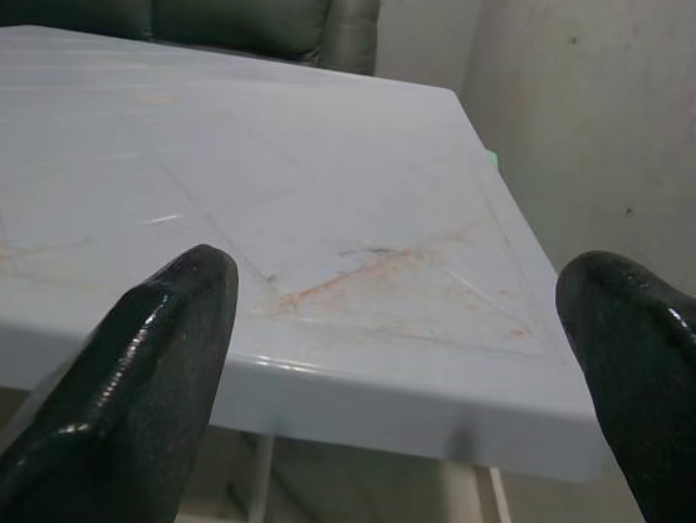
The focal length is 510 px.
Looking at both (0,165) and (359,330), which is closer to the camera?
(359,330)

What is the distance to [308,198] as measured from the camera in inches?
15.25

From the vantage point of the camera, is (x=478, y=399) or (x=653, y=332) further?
(x=478, y=399)

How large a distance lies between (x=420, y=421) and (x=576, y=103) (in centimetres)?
81.1

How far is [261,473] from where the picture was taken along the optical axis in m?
0.95

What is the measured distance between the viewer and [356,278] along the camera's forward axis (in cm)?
29.1

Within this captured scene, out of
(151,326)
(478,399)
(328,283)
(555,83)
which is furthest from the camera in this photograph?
(555,83)

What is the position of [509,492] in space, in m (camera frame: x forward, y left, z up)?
(0.909, -0.280, -0.401)

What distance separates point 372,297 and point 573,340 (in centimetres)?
17.9

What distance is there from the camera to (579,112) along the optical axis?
2.795 feet

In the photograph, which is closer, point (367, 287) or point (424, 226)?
point (367, 287)

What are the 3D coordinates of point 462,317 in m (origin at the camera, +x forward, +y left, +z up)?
(0.269, -0.059, -0.029)

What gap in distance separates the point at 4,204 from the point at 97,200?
4.9 centimetres

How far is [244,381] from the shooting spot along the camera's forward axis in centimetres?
22.9

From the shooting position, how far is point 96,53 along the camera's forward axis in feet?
2.54

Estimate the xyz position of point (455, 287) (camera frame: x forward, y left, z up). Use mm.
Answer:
(296, -61, -14)

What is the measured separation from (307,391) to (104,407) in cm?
17.5

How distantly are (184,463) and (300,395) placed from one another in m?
0.16

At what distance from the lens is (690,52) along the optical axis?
1.892 feet

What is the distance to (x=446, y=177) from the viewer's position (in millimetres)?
481

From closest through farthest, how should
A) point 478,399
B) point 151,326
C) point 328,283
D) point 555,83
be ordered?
point 151,326 → point 478,399 → point 328,283 → point 555,83

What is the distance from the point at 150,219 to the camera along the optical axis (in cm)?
31.8

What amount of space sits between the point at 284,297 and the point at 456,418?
0.10 metres
